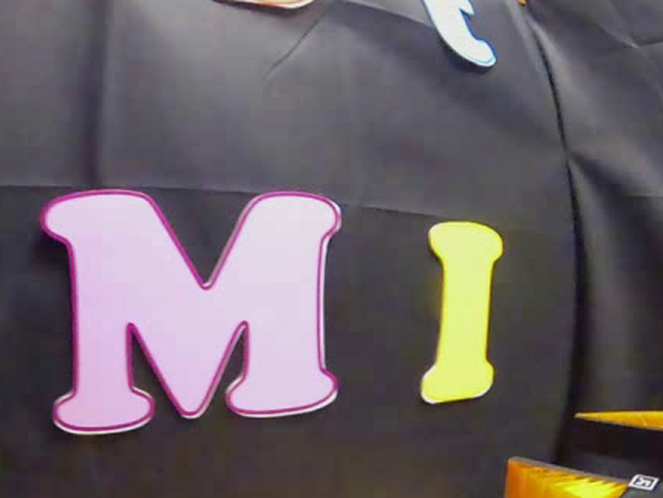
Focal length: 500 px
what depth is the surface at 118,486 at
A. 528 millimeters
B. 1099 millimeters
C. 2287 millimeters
A
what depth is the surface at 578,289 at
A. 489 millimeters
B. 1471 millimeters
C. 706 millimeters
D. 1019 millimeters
D
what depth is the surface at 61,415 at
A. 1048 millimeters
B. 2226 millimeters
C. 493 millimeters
C
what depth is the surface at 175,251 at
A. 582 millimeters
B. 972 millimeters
A
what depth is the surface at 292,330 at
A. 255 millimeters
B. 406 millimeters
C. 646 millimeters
C
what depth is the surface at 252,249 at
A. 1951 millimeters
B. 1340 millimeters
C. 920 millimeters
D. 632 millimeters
D
